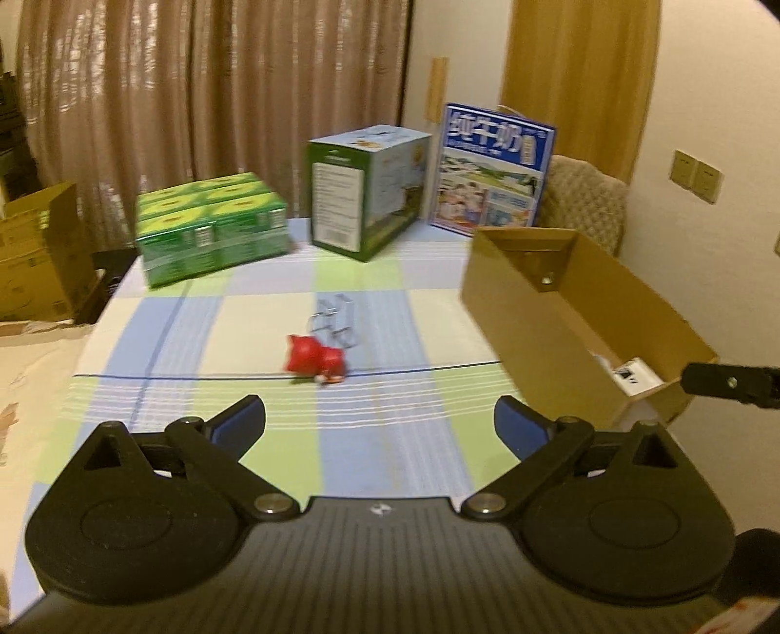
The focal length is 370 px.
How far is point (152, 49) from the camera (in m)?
0.97
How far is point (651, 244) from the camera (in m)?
0.82
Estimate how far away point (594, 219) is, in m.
0.83
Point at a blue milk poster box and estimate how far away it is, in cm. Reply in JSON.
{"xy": [494, 157], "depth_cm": 64.7}
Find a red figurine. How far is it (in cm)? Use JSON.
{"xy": [315, 360], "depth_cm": 40.7}
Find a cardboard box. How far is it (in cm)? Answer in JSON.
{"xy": [564, 287], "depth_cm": 59.7}
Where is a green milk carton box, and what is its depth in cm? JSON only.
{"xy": [366, 174], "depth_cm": 54.4}
